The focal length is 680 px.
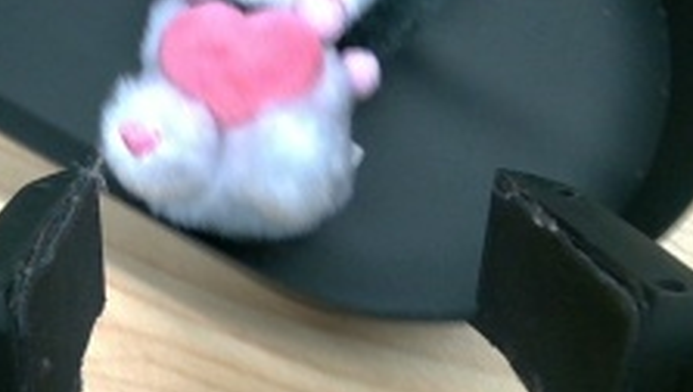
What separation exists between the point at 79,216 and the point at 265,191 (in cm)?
4.1

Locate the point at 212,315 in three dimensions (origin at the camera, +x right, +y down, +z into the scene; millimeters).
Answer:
(-34, 30, 167)

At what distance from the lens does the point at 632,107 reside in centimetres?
19.4

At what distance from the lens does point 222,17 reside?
0.13 m

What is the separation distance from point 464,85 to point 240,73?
0.258ft

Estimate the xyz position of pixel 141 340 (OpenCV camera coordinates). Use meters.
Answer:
(-0.051, 0.036, 0.163)

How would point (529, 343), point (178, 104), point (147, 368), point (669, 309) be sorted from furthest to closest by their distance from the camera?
point (147, 368) > point (178, 104) > point (529, 343) > point (669, 309)

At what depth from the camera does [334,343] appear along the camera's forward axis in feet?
0.56

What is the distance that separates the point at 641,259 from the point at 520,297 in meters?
0.02

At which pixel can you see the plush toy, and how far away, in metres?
(265,20), 0.132 metres

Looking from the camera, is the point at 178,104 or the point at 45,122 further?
the point at 45,122

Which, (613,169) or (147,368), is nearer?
(147,368)

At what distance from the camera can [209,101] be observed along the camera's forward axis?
12.8 cm

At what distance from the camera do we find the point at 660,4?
199mm

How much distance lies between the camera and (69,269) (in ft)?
0.28

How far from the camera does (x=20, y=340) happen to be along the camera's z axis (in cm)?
6.8

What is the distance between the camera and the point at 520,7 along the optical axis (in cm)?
19.4
